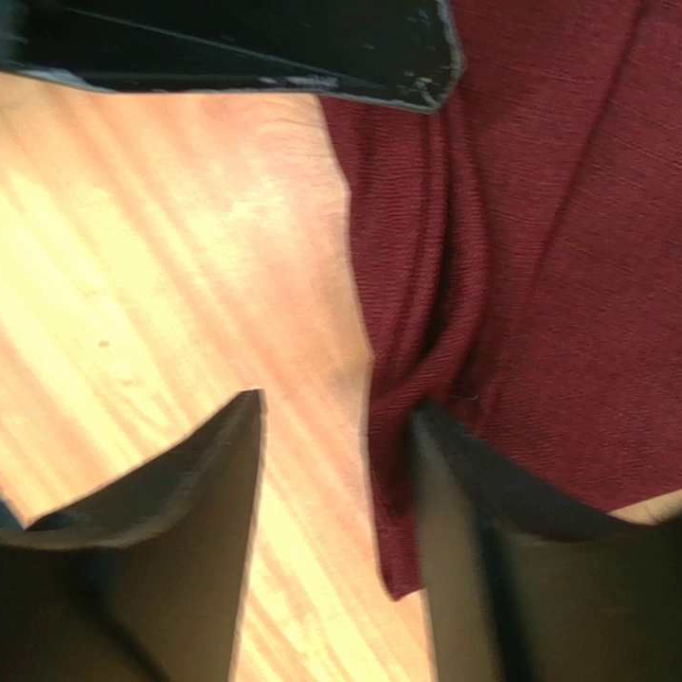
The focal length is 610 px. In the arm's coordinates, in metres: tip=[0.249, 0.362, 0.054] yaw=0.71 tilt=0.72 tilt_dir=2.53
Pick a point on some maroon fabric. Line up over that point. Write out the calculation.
Maroon fabric: at (652, 225)
Going straight down, the gripper lands at: (363, 369)
Offset right in the picture ≈ 0.077 m
Offset up in the picture ≈ 0.043 m
Picture right, in the arm's axes = (cos(yaw), sin(yaw)) = (cos(0.71), sin(0.71)) = (0.758, 0.652)
Picture up, in the arm's axes = (-sin(yaw), cos(yaw)) = (-0.652, 0.758)
Move = offset right × picture right + offset up × picture up = 0.077 × (0.758, 0.652) + 0.043 × (-0.652, 0.758) = (0.030, 0.083) m
Target = tip + move = (0.249, 0.362) + (0.030, 0.083) = (0.279, 0.445) m
Distance to move = √(0.030² + 0.083²) = 0.088 m
Lined up to begin with (within 0.02 m)? 0.088 ≥ 0.02, so no
